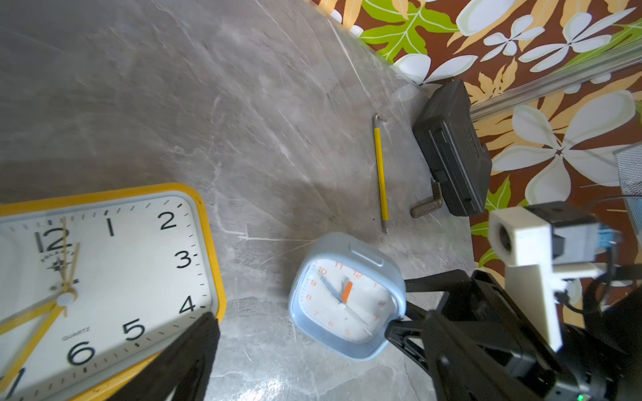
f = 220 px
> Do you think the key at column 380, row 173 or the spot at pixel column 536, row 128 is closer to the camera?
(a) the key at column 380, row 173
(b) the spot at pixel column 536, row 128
(a) the key at column 380, row 173
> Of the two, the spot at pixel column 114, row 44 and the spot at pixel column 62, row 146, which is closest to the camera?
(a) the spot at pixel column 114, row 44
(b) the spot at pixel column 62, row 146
(b) the spot at pixel column 62, row 146
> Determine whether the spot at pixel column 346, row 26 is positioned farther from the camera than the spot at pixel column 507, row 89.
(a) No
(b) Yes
(a) No
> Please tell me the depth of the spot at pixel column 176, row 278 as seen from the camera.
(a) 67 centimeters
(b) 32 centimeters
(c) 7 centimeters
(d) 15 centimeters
(d) 15 centimeters
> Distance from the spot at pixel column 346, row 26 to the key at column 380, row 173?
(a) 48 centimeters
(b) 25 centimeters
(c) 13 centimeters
(b) 25 centimeters
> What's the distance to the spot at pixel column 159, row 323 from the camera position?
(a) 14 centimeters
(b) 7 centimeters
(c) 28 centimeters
(a) 14 centimeters
